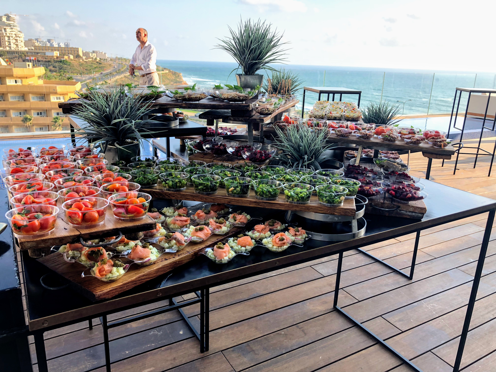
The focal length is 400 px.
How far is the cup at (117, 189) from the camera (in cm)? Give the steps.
Endpoints: (102, 193), (138, 183)
Real size ≈ 9.3 cm
Size in the image = √((138 − 102)² + (193 − 183)²) = 37 px
Distance = focal length × real size / size in the image = 400 × 9.3 / 37 = 100.5 cm
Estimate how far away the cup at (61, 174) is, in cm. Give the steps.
Endpoints: (46, 179), (81, 170)
Real size ≈ 9.6 cm
Size in the image = √((81 − 46)² + (179 − 170)²) = 36 px
Distance = focal length × real size / size in the image = 400 × 9.6 / 36 = 106.7 cm
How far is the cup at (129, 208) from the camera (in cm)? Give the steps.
Endpoints: (107, 198), (151, 198)
Real size ≈ 9.4 cm
Size in the image = 151 − 107 = 44 px
Distance = focal length × real size / size in the image = 400 × 9.4 / 44 = 85.5 cm
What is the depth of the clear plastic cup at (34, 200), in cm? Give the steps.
Endpoints: (10, 199), (57, 198)
Real size ≈ 10.0 cm
Size in the image = √((57 − 10)² + (199 − 198)²) = 47 px
Distance = focal length × real size / size in the image = 400 × 10.0 / 47 = 85.1 cm
